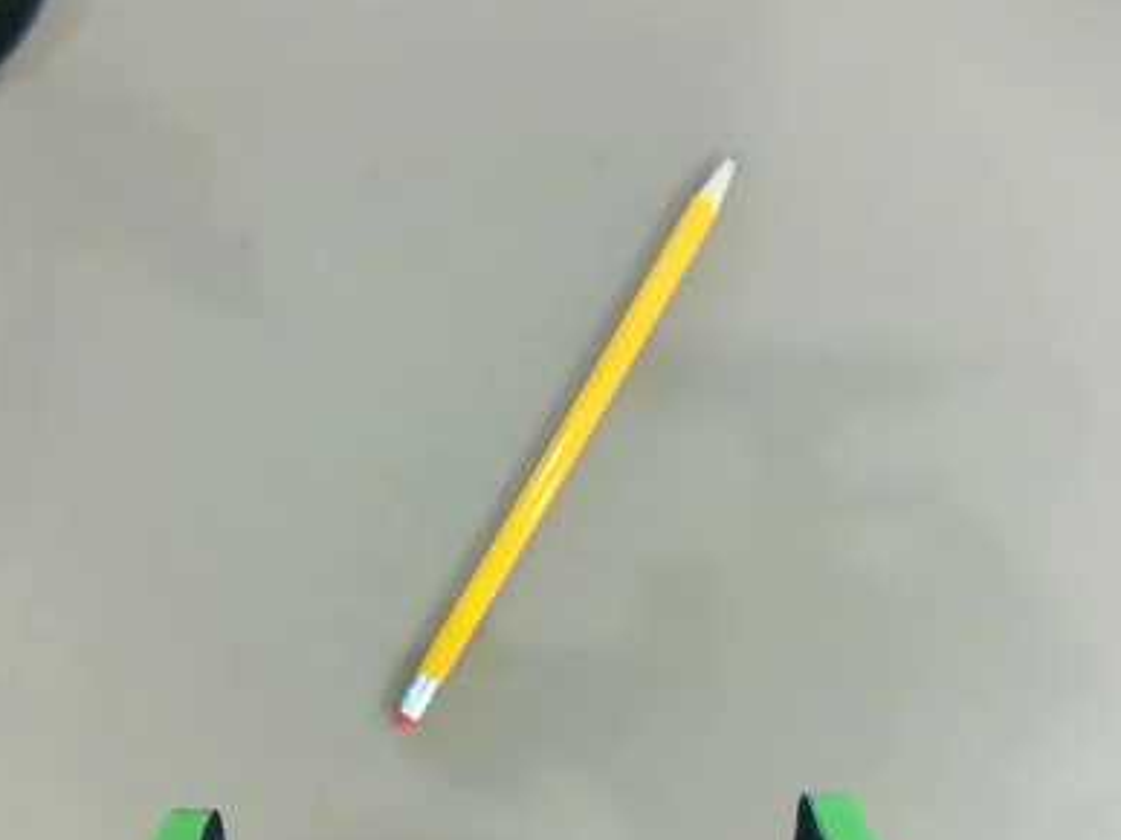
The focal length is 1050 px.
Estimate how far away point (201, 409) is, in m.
0.286
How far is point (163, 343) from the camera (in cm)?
28.3
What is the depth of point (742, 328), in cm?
28.1
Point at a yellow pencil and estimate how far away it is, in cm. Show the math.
Position in the image: (699, 221)
Endpoints: (401, 728), (731, 163)
Span in the image = sqrt((731 - 401)^2 + (728 - 163)^2) = 654 px
Real span ≈ 18.2 cm
Depth = focal length * real span / span in the image = 1050 * 18.2 / 654 = 29.2 cm
